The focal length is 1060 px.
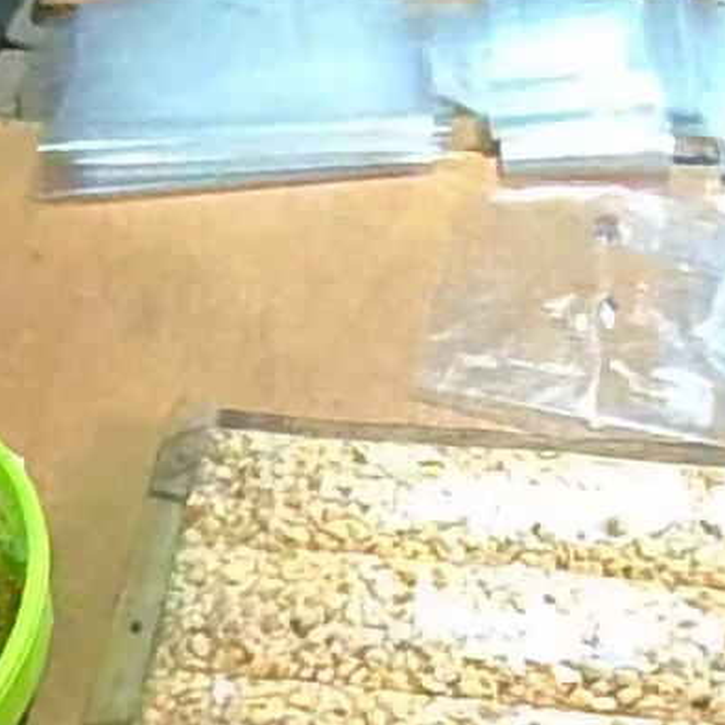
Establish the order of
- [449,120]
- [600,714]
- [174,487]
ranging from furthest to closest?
[449,120]
[174,487]
[600,714]

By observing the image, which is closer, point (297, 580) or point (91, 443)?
point (297, 580)

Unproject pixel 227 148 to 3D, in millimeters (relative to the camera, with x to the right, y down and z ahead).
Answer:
(-96, -154, 775)

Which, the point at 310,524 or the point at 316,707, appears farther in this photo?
the point at 310,524

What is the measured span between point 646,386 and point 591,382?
3.3cm

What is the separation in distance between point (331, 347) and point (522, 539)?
0.21m

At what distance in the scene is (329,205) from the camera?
2.443 ft

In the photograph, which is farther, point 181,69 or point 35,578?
point 181,69

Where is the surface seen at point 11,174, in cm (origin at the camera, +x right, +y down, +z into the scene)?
(-24.6, -13.2, 76.6)

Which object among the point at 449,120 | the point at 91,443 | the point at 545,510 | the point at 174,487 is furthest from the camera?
the point at 449,120

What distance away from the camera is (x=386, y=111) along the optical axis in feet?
2.53

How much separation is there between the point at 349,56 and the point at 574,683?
506 millimetres

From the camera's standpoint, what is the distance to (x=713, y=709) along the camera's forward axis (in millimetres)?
461

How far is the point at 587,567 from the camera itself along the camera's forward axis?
50.3cm

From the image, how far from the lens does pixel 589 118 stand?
2.405ft

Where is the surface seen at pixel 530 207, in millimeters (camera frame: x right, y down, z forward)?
(114, -105, 715)

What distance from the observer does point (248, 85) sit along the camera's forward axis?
0.80 meters

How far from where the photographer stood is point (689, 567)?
1.639ft

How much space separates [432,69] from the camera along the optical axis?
0.78 metres

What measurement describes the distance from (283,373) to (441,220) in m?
0.16

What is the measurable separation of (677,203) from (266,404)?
30.5cm

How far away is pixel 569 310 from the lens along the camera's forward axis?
66.4cm

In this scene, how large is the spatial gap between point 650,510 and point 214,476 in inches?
8.65
